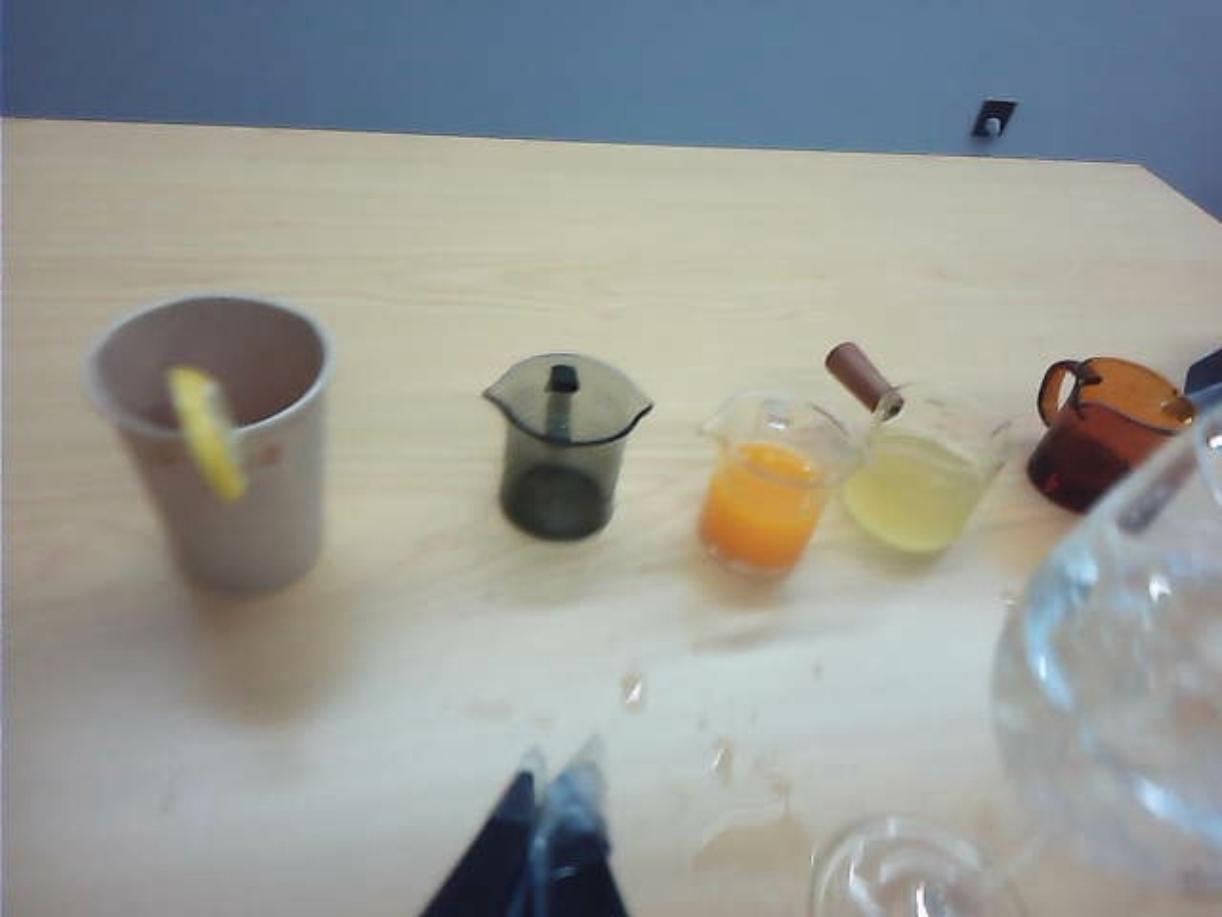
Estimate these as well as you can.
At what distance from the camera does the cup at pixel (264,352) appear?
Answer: 31.5 cm.
